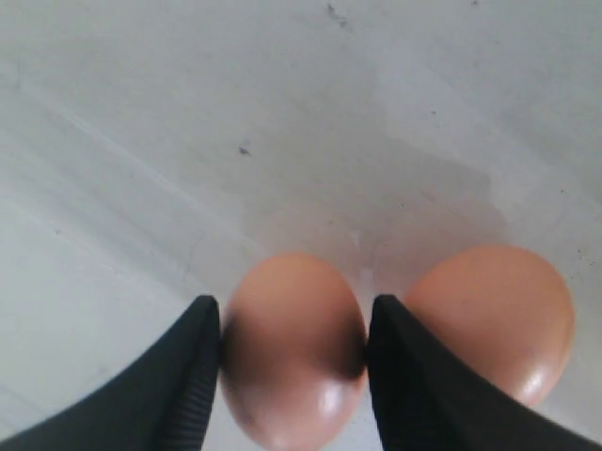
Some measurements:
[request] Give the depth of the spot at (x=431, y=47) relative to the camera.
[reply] 5.0 in.
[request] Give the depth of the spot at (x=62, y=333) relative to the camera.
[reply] 6.6 in.
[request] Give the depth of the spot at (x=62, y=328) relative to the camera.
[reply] 6.5 in.
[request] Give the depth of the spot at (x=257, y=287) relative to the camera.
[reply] 4.5 in.
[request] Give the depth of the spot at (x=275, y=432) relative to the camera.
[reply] 4.2 in.
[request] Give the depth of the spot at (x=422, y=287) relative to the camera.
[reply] 4.6 in.
